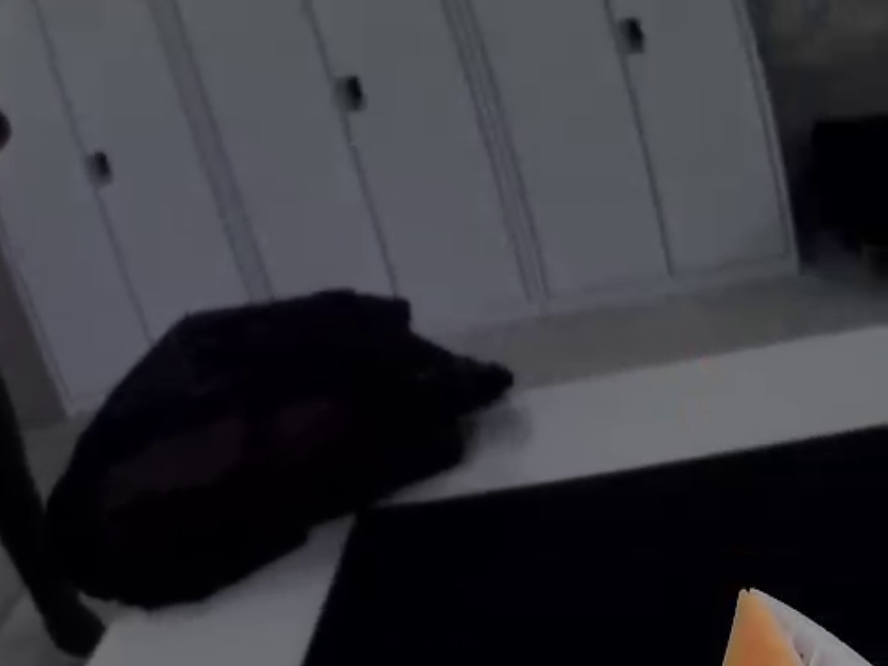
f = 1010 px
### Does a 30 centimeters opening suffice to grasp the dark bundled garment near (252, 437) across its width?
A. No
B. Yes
A.

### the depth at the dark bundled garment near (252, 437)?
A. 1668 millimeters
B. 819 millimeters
B.

